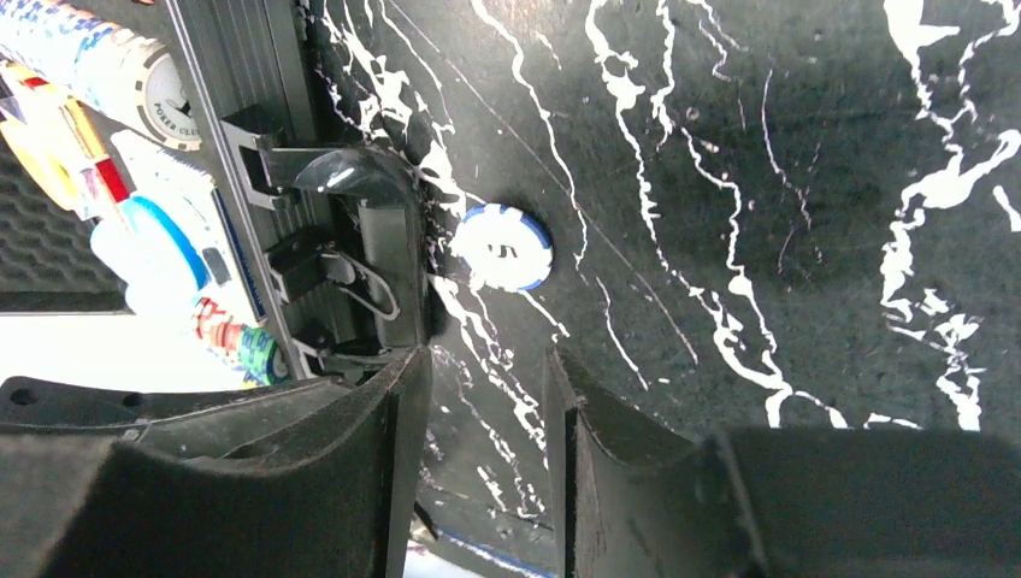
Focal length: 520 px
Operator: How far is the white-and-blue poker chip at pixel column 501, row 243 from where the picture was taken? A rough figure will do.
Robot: About 0.20 m
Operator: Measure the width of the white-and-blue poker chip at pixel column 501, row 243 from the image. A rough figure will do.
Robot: About 0.04 m
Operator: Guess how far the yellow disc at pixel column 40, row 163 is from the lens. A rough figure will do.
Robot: About 0.27 m
